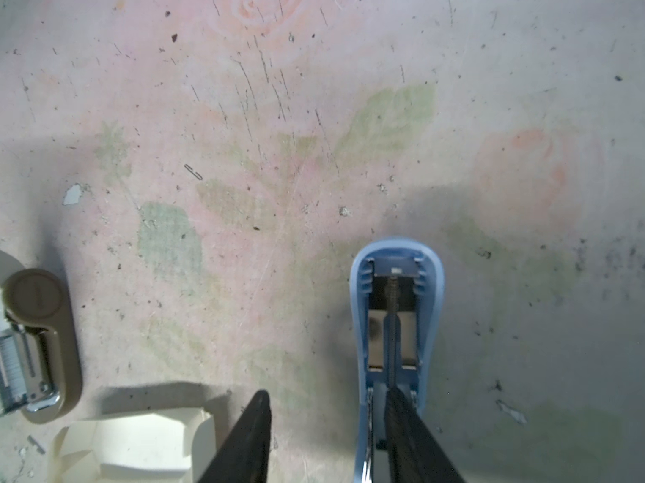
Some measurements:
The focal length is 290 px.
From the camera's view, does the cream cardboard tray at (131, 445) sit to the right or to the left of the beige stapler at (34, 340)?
Right.
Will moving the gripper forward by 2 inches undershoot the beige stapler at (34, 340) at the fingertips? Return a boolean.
False
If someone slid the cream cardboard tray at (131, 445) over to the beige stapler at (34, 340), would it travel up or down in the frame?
Up.
